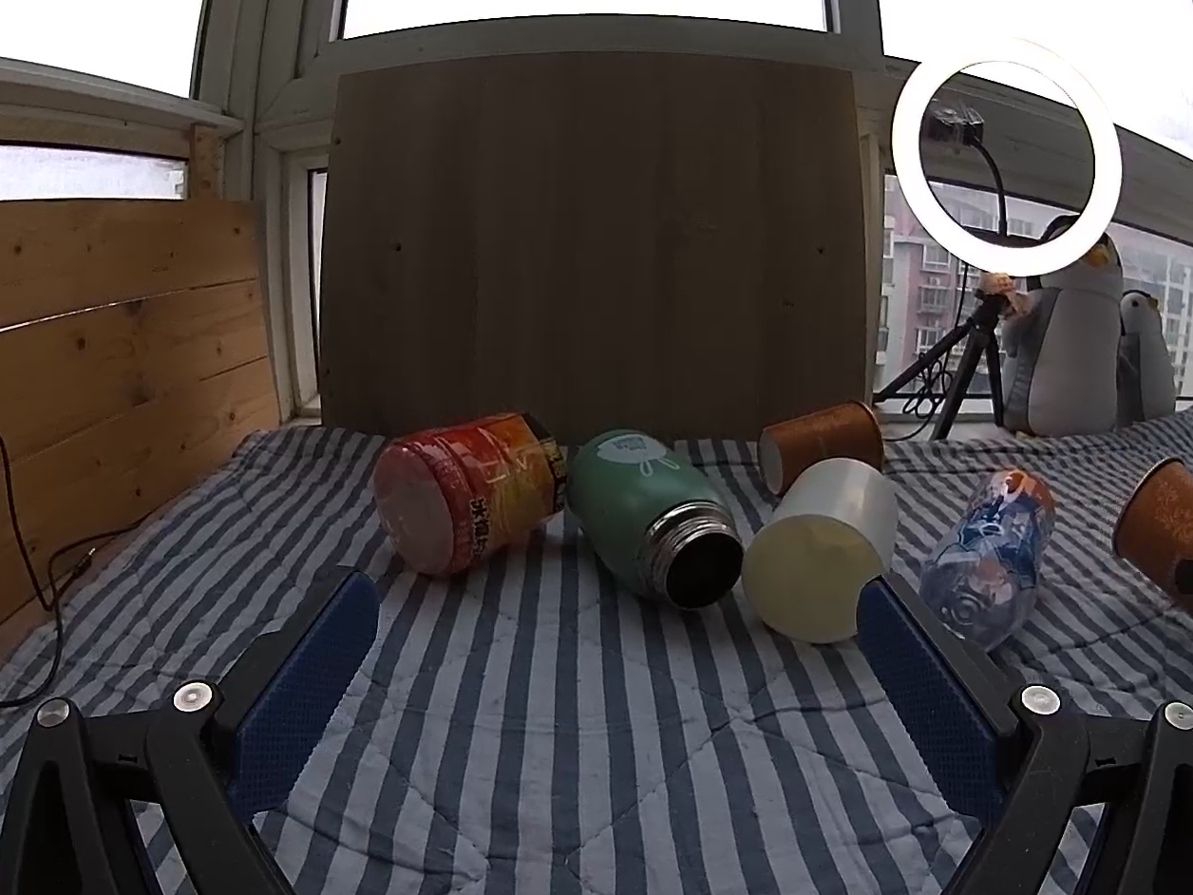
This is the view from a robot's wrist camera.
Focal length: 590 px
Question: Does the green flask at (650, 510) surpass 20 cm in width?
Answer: No

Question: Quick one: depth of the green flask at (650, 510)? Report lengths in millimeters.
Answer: 295 mm from the camera.

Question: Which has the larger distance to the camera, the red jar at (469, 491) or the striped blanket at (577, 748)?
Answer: the red jar

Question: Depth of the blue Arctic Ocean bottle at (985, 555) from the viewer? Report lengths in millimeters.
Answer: Estimated at 232 mm.

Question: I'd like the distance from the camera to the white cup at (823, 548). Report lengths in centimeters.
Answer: Somewhere near 25.7 cm.

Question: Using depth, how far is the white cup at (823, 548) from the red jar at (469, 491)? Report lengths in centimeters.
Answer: The distance is about 18.5 cm.

